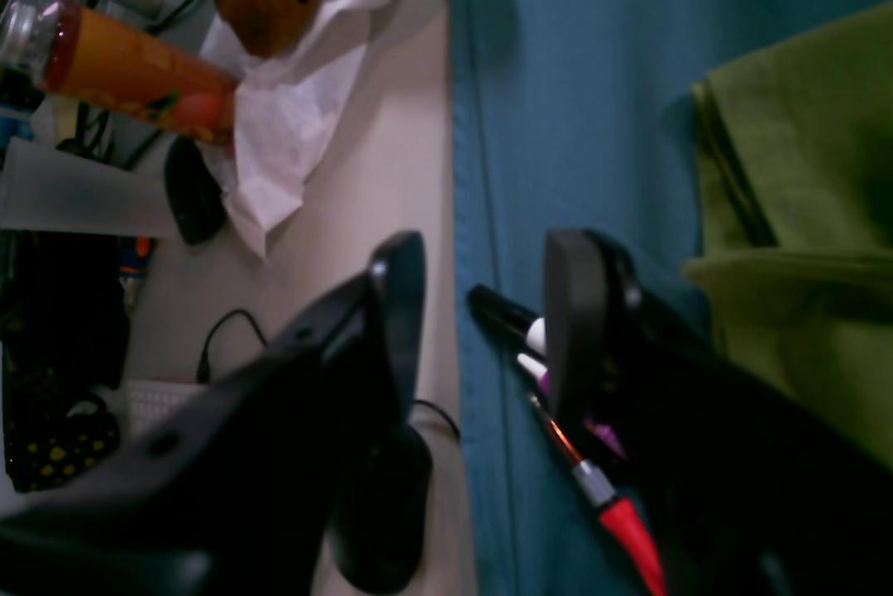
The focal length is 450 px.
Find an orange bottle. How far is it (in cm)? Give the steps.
Pixel: (91, 59)
Endpoints: (102, 107), (137, 29)
Span in the image = √((137 - 102)² + (107 - 29)²) = 85 px
Physical span ≈ 5.7 cm
Distance from the camera = focal length · physical span / span in the image = 450 · 5.7 / 85 = 30.2 cm
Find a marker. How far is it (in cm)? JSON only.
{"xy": [495, 309], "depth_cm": 22.9}
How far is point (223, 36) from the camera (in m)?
0.375
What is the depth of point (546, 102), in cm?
23.3
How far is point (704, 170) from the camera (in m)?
0.188
